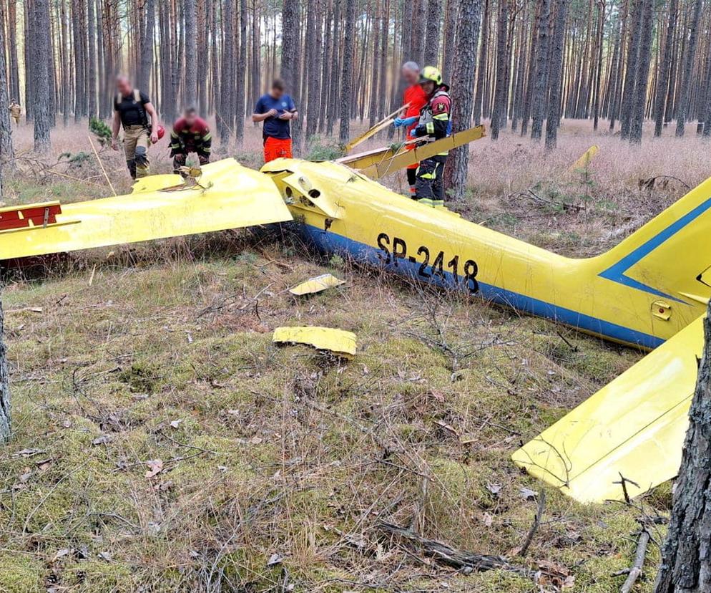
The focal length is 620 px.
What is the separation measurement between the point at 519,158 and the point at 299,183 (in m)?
9.50

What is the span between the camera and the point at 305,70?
1409 inches

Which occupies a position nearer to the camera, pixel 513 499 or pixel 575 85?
pixel 513 499

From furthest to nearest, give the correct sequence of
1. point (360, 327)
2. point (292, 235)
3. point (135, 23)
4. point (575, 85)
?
point (575, 85), point (135, 23), point (292, 235), point (360, 327)

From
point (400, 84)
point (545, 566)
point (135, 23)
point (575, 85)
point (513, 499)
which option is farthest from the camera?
point (575, 85)

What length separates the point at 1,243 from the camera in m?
6.12

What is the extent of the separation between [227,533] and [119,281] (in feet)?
14.1

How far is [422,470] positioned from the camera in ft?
10.3

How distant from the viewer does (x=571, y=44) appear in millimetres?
50094

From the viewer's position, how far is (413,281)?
6.19 meters

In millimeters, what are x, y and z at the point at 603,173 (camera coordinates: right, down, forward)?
(4906, -2428, 12180)

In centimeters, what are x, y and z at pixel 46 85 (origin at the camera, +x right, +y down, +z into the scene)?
(-820, -558, 1631)

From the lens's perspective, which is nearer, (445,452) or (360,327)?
(445,452)

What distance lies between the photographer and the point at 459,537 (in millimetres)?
2781

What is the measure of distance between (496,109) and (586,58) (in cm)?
2437

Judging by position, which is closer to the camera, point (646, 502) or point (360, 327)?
point (646, 502)

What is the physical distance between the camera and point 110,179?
11891mm

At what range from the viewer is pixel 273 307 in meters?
5.87

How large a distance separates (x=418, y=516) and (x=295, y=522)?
1.86ft

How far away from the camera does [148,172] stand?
10.8 m

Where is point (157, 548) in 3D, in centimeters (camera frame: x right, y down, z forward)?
(-84, 107, 261)

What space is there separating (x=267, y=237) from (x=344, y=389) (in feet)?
13.2

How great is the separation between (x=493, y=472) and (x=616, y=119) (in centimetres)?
4915
